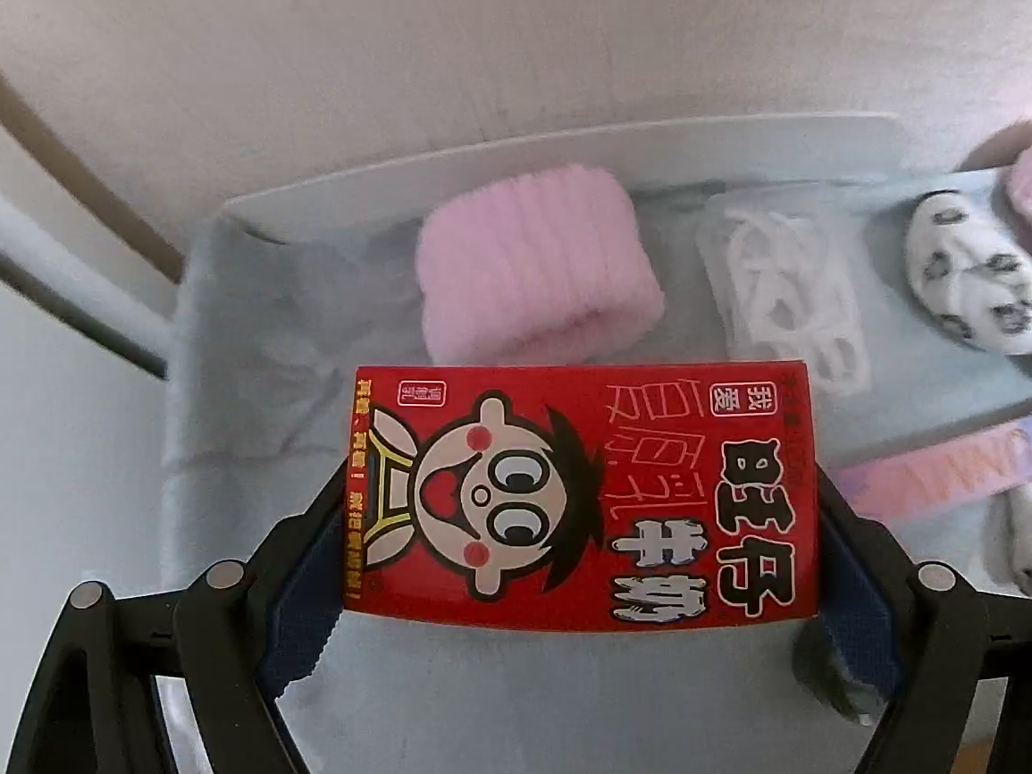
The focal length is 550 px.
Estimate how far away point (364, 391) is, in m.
0.098
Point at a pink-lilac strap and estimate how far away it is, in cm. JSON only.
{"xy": [968, 472], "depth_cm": 14.0}
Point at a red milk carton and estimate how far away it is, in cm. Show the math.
Pixel: (581, 494)
Edges: (579, 366), (582, 632)
Apparent size = sqrt((582 - 579)**2 + (632 - 366)**2) = 266 px
Actual size ~ 4.6 cm
Distance = focal length * actual size / apparent size = 550 * 4.6 / 266 = 9.5 cm
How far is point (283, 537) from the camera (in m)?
0.081
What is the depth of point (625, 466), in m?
0.091
